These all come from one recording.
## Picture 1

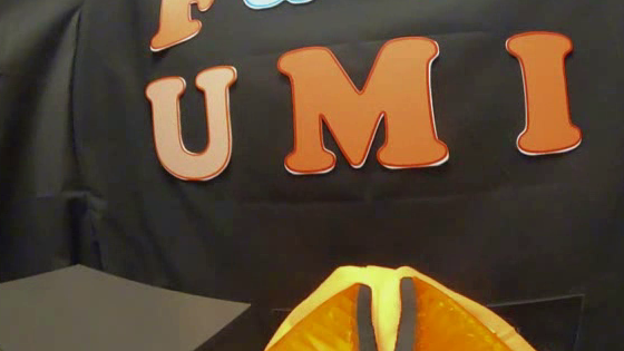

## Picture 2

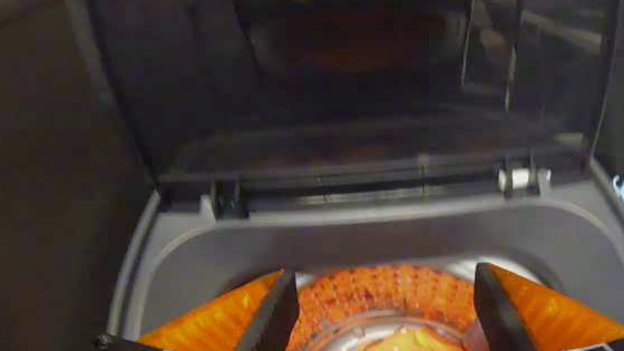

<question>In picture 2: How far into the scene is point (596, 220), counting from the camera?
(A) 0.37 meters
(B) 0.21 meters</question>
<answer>(B) 0.21 meters</answer>
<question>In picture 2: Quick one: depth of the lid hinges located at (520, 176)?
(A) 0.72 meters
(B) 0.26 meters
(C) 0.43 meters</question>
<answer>(B) 0.26 meters</answer>
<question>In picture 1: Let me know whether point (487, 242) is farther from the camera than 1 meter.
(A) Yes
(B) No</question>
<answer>(B) No</answer>
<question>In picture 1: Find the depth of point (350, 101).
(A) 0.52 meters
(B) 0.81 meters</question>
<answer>(B) 0.81 meters</answer>
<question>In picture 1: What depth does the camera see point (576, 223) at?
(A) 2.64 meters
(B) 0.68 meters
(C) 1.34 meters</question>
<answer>(B) 0.68 meters</answer>
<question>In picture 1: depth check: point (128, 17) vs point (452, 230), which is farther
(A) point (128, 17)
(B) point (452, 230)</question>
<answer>(A) point (128, 17)</answer>
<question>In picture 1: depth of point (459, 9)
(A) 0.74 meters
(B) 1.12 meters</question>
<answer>(A) 0.74 meters</answer>
